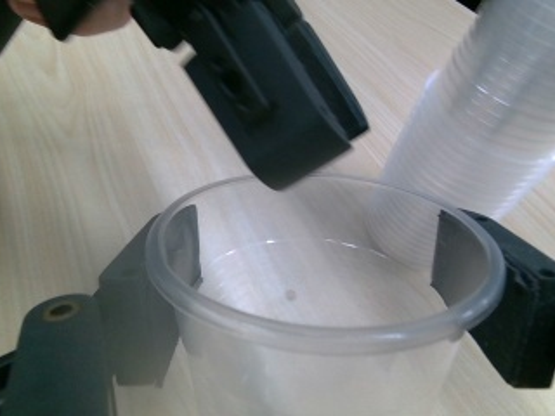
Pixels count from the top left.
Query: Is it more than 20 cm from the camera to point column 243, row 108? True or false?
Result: false
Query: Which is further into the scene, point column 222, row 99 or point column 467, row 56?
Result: point column 467, row 56
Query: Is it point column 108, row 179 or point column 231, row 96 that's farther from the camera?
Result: point column 108, row 179
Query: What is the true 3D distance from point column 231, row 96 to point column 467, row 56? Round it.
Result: around 13 cm
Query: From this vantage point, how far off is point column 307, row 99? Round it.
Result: around 8 cm
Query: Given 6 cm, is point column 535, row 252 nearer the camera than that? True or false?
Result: false
